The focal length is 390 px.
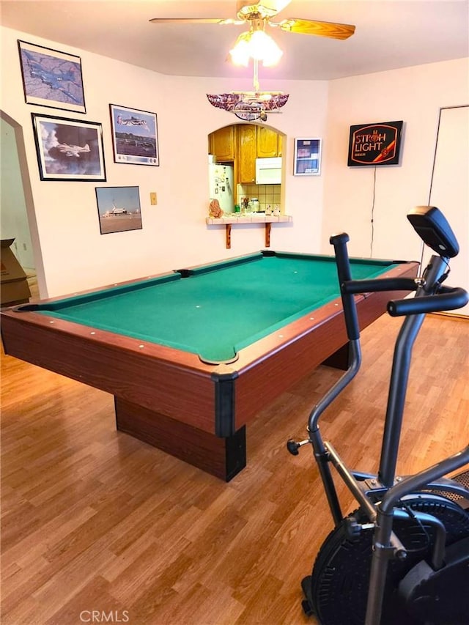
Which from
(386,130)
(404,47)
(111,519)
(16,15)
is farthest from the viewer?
(386,130)

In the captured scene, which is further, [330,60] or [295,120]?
[295,120]

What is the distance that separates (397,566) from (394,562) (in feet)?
0.06

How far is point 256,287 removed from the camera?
2.35m

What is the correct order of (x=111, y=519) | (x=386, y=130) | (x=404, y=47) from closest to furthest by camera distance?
(x=111, y=519), (x=404, y=47), (x=386, y=130)

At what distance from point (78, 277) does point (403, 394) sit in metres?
3.26

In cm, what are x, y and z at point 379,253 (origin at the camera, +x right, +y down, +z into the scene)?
(170, -69, 462)

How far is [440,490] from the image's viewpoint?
106 centimetres

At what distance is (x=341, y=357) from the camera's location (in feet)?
9.78

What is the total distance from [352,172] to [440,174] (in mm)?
946

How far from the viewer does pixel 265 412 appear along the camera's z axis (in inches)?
94.3

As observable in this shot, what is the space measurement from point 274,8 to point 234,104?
53 cm

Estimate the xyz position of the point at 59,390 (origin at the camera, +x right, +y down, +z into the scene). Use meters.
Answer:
(-1.20, 0.54, 2.71)

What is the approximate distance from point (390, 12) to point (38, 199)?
9.69ft

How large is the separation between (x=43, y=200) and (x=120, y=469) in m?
2.39

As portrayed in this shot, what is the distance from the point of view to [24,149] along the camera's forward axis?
10.2 ft

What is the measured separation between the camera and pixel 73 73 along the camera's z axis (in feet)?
10.9

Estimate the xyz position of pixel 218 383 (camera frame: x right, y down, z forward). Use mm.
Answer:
(-46, 200, 1113)

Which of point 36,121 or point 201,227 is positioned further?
point 201,227

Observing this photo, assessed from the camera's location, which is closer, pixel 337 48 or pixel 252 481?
pixel 252 481

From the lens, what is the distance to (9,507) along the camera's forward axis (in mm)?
1654

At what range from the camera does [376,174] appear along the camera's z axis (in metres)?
4.46

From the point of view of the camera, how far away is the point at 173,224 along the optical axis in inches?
175
